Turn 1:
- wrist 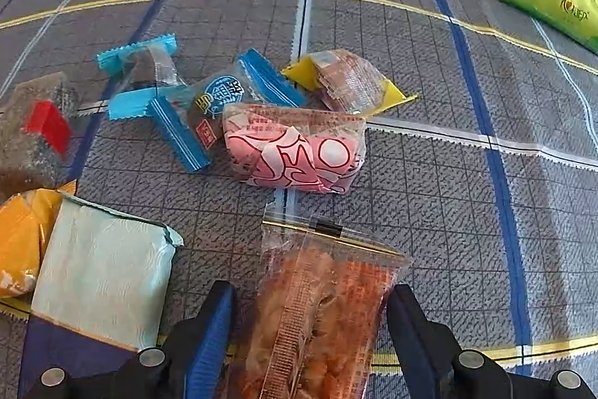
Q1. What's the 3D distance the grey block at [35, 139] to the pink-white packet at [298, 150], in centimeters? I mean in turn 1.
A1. About 12.0 cm

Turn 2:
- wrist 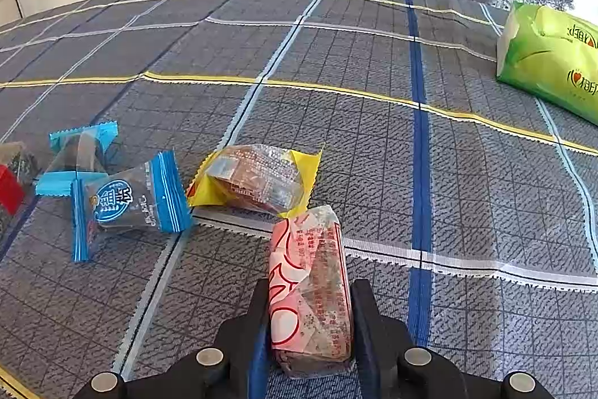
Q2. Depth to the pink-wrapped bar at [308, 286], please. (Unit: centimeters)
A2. About 10.1 cm

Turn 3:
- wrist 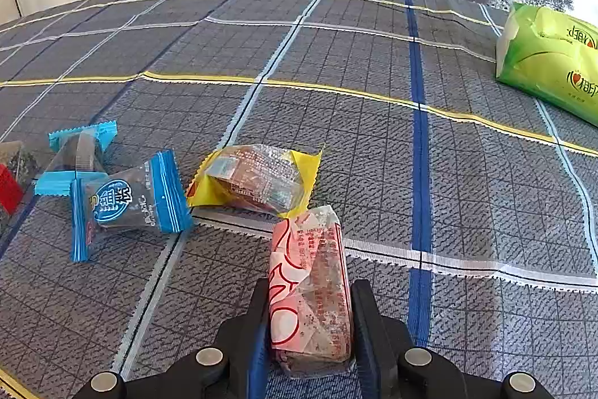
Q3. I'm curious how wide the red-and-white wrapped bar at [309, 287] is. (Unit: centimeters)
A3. About 2.4 cm

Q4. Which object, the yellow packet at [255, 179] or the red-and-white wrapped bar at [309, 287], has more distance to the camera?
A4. The yellow packet

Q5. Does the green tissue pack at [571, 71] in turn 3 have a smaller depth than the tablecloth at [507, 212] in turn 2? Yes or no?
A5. No

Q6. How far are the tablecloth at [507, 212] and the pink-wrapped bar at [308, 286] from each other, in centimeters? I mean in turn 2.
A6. About 11.4 cm

